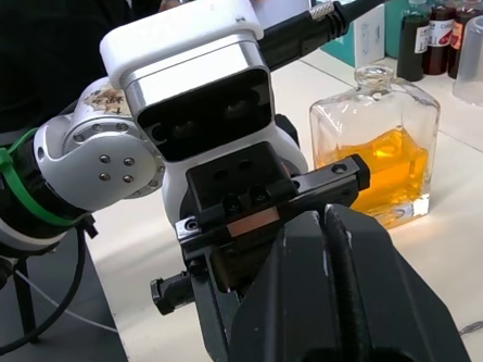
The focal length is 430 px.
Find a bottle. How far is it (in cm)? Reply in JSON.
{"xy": [416, 15], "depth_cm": 55.5}
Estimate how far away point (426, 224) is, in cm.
38.2
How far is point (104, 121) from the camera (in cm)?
20.6
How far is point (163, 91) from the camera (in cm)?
12.1
